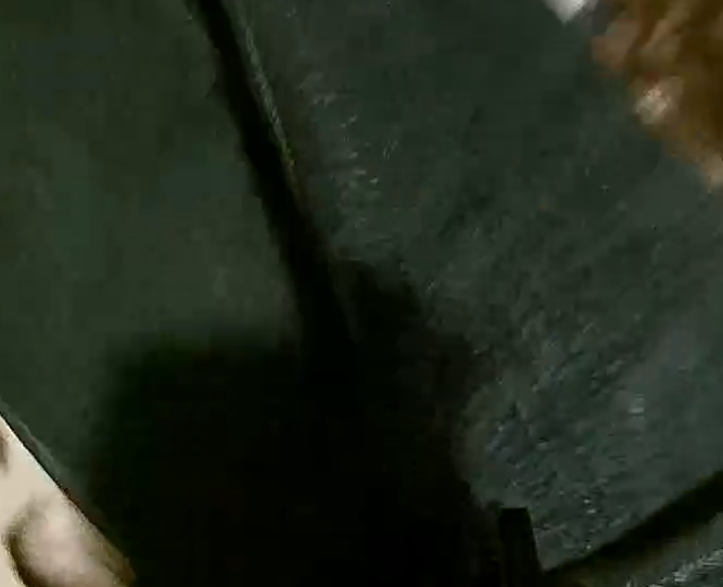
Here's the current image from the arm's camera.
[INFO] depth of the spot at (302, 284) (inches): 4.3
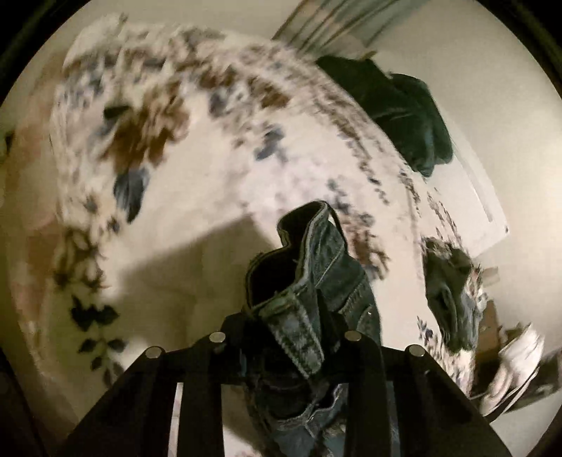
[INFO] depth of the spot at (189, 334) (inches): 6.7
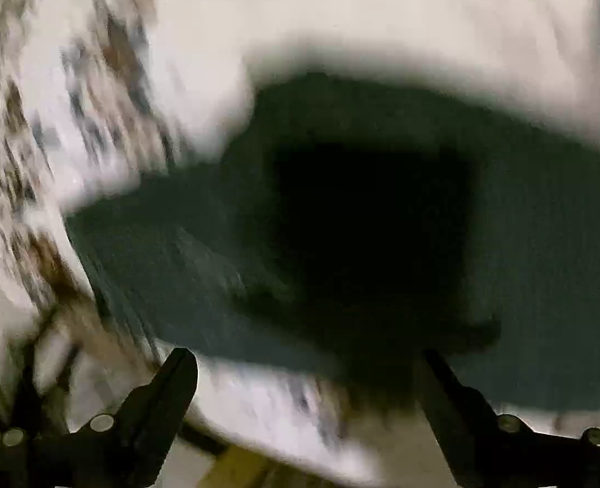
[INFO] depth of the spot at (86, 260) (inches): 12.9
